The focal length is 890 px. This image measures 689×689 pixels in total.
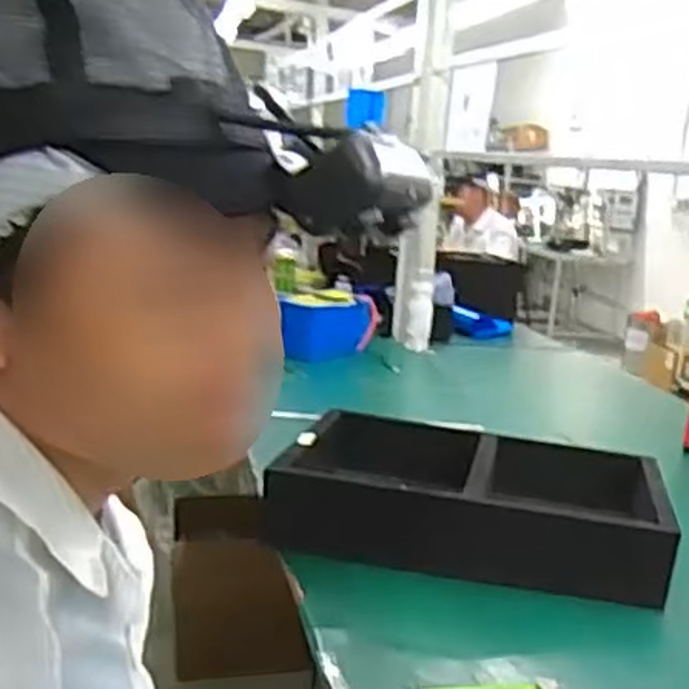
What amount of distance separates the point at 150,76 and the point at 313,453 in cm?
87.8

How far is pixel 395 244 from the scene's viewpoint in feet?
8.356

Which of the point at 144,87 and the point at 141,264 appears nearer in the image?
the point at 144,87

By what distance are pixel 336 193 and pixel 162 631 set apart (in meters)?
1.756

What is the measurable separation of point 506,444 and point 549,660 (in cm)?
43.2

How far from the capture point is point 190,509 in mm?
2115

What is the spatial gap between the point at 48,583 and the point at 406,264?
207.2 cm

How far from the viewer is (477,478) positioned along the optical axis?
1.173 metres

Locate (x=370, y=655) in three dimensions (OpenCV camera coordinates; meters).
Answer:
(0.028, 0.337, 0.922)

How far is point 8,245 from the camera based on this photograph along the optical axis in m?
0.459

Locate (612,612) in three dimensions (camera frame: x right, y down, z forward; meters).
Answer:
(0.340, 0.339, 1.050)

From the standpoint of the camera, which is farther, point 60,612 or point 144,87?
point 60,612

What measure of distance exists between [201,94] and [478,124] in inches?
70.49

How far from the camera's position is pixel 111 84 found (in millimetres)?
432

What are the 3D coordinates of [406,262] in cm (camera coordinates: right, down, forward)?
(18.1, -20.6, 250.0)

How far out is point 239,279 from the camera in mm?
591

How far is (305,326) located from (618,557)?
46.85 inches

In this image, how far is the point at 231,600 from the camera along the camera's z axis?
205.4 cm

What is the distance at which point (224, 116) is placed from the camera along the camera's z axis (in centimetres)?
45.6

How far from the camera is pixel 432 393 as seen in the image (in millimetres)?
2363
